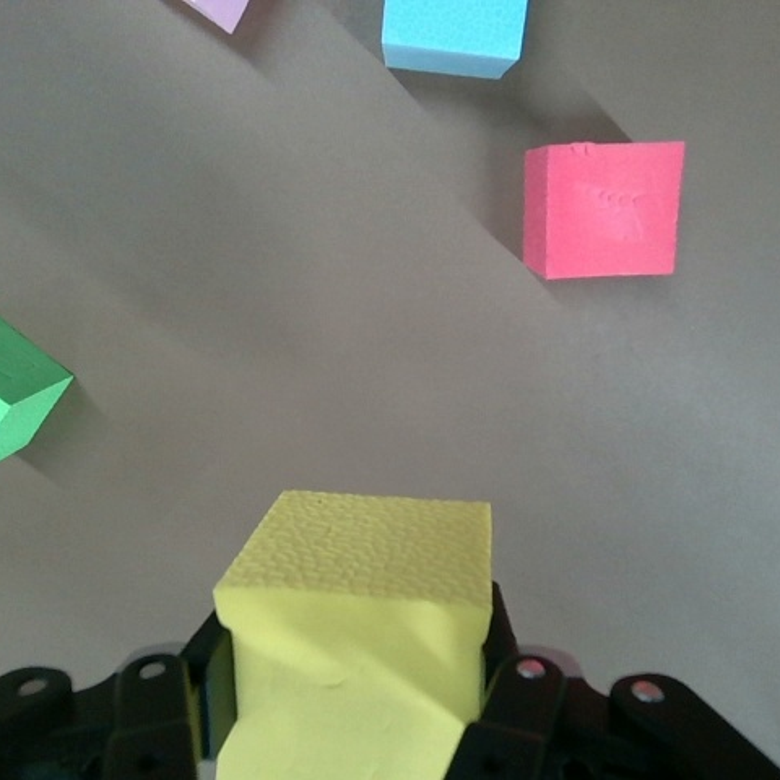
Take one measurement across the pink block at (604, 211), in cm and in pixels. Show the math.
Actual size: about 5.8 cm
Endpoints: (603, 144), (605, 274)
Size in the image = sqrt((605 - 603)^2 + (274 - 144)^2) = 130 px
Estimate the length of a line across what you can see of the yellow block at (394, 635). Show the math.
Actual size: about 5.2 cm
Endpoints: (233, 635), (485, 635)
Size in the image = 485 - 233 = 252 px
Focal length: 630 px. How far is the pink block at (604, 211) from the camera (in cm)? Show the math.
Distance = focal length * actual size / size in the image = 630 * 5.8 / 130 = 28.1 cm
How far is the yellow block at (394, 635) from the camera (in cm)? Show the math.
Distance = focal length * actual size / size in the image = 630 * 5.2 / 252 = 13.0 cm
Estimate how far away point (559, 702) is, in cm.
10.5
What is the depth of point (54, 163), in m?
0.342
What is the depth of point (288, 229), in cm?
35.2
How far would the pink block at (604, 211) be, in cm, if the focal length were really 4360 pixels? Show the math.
Distance = focal length * actual size / size in the image = 4360 * 5.8 / 130 = 194.5 cm
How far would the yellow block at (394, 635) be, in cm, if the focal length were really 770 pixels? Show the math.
Distance = focal length * actual size / size in the image = 770 * 5.2 / 252 = 15.9 cm
